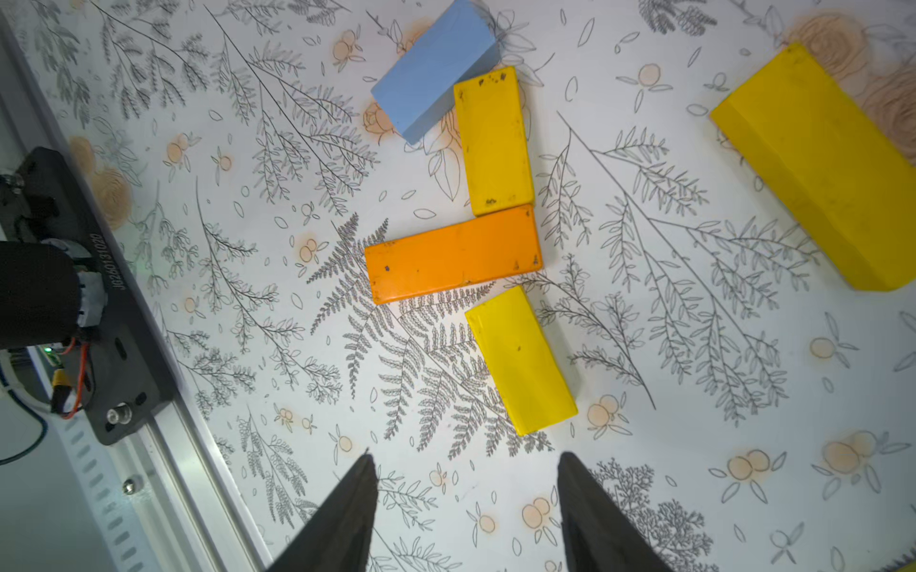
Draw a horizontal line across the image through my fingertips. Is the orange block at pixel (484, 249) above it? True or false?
True
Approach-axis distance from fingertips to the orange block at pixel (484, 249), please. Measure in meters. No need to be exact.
~0.08 metres
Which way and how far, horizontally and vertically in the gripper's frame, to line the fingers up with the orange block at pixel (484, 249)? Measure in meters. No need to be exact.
Right 0.01 metres and up 0.04 metres
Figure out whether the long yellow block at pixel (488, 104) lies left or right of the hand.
Right
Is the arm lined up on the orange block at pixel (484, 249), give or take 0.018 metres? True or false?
False
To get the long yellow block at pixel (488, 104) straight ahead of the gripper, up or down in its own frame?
Up
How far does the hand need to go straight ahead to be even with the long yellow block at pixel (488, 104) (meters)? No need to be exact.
~0.11 metres
